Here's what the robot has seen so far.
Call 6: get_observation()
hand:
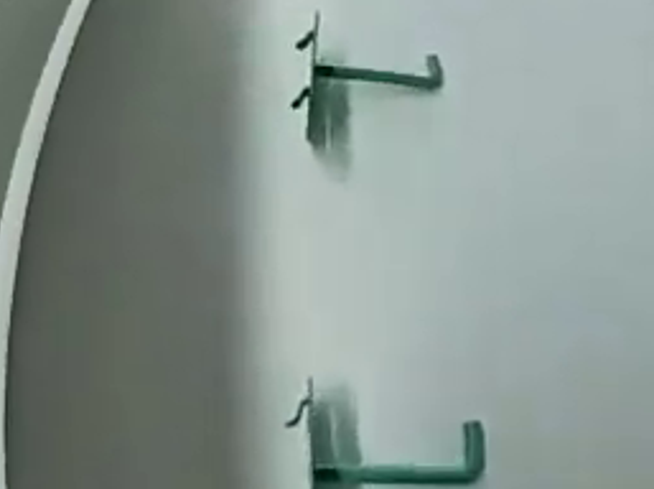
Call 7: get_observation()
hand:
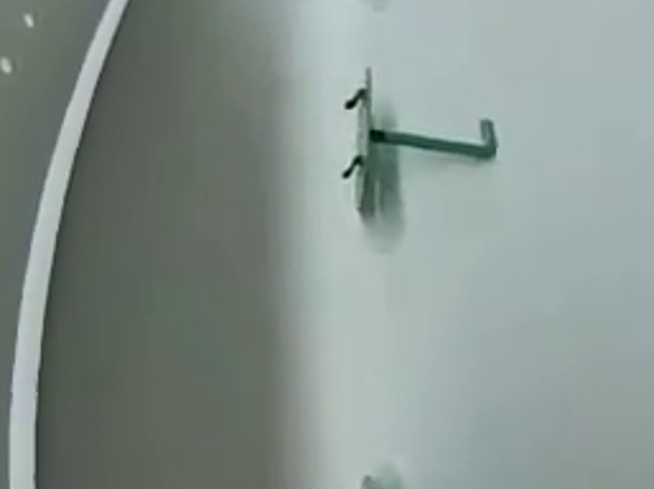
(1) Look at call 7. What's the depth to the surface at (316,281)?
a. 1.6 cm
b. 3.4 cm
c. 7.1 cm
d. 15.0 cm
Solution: d
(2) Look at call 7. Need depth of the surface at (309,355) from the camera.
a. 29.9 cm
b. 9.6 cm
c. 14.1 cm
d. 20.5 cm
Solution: c
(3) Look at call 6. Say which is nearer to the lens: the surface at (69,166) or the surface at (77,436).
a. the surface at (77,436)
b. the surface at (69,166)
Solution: a
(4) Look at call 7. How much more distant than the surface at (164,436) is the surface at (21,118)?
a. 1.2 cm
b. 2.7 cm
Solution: b
